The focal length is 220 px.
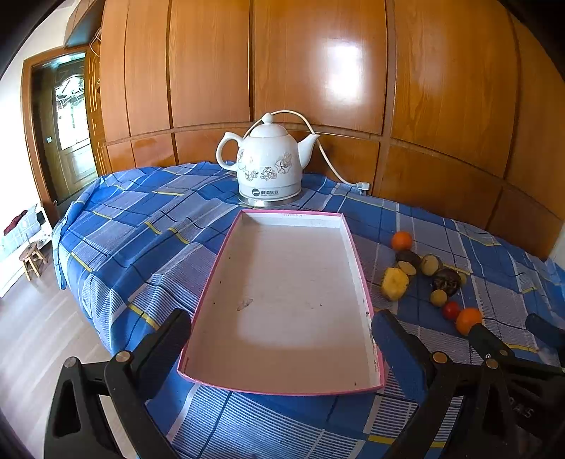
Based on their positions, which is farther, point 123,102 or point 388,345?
point 123,102

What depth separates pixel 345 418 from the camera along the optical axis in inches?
5.88

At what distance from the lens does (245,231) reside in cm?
38.4

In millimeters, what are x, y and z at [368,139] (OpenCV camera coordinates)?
(230, -277, 484)

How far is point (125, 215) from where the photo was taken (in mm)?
469

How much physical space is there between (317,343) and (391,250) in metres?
0.231

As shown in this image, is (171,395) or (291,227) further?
(291,227)

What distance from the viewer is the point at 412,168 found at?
0.470 m

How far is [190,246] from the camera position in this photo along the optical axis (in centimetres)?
33.9

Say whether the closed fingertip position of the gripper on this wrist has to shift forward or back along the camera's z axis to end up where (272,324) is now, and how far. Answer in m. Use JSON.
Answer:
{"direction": "forward", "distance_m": 0.105}

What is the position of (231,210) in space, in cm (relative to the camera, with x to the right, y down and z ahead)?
(-10.5, -7.5, 45.3)

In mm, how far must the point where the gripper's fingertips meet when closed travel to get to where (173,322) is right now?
66

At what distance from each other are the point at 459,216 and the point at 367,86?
43.6 centimetres

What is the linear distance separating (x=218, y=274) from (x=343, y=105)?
49.8 cm

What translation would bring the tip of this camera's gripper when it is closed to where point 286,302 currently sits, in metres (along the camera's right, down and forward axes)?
(0.007, 0.034, 0.131)

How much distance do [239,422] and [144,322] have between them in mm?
171

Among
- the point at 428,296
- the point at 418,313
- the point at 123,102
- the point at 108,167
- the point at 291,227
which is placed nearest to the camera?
the point at 418,313

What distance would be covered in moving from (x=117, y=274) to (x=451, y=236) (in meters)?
0.694

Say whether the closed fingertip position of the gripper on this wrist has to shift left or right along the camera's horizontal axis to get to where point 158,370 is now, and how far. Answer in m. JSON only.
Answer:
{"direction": "left", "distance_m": 0.050}

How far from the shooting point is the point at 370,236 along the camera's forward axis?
1.261 ft

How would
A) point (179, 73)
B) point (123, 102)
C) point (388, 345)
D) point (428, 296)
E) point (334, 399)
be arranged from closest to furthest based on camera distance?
point (388, 345)
point (334, 399)
point (428, 296)
point (179, 73)
point (123, 102)

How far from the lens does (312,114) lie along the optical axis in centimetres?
50.3

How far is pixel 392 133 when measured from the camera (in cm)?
44.3

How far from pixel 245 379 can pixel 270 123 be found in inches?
18.18

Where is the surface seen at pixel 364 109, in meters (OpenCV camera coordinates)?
(0.212, -0.344, 0.439)

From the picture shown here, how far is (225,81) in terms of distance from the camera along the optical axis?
1.718ft

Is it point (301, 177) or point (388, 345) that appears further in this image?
point (301, 177)
